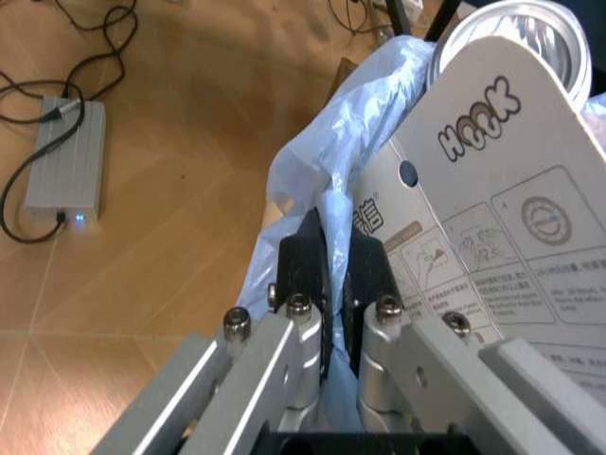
**Looking at this photo, is pixel (63,312) farther from the camera than pixel (454,241)? Format: JSON**
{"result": true}

**Looking at this photo, is pixel (313,223) farther from the camera than the power brick at (62,156)? Format: JSON**
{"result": false}

**Looking at this photo, is pixel (141,171) farther from the camera than pixel (134,299)? Format: JSON**
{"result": true}

**Estimate how far from the lens pixel (44,96) is. Give it in cm. Format: JSON**
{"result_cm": 80.5}

**Distance of pixel (74,113) from the lens, in cm? Format: JSON**
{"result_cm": 78.1}

